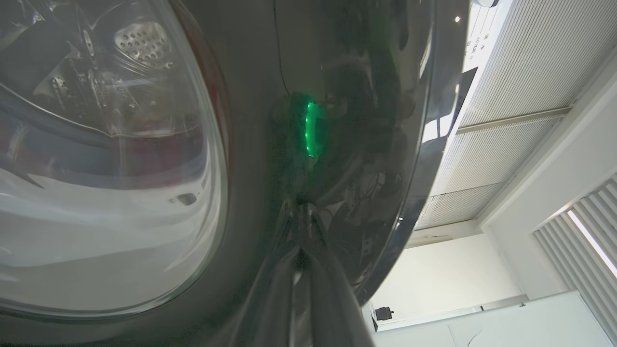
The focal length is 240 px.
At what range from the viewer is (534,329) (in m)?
1.097

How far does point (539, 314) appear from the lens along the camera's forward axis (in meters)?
1.114

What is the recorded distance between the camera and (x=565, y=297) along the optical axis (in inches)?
43.34

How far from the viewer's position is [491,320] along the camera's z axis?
1163mm
